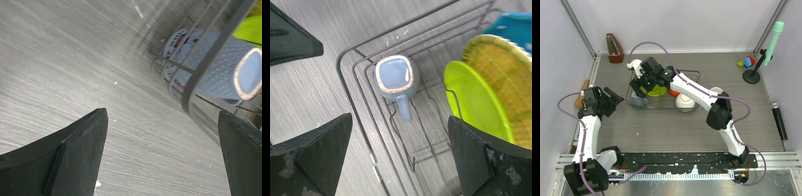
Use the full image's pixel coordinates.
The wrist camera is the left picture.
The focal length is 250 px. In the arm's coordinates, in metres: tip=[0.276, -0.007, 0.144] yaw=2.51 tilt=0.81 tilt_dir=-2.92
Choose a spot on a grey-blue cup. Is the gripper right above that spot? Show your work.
Grey-blue cup: at (221, 68)
Where the gripper would land: (91, 70)
Gap right in the image ~ 0.077 m
Gap up in the image ~ 0.013 m
Image right, in the arm's axes = (cos(yaw), sin(yaw)) = (cos(2.51), sin(2.51)) = (-0.807, 0.590)
Image up, in the arm's axes = (-sin(yaw), cos(yaw)) = (-0.590, -0.807)
Move = gap right * image right + gap up * image up = 0.077 * (-0.807, 0.590) + 0.013 * (-0.590, -0.807) = (-0.070, 0.035) m
New position = tip + move = (0.276, -0.007) + (-0.070, 0.035) = (0.206, 0.028) m
Distance to move = sqrt((-0.070)**2 + 0.035**2) = 0.078 m
Lined up (within 0.02 m)? 0.078 >= 0.02, so no
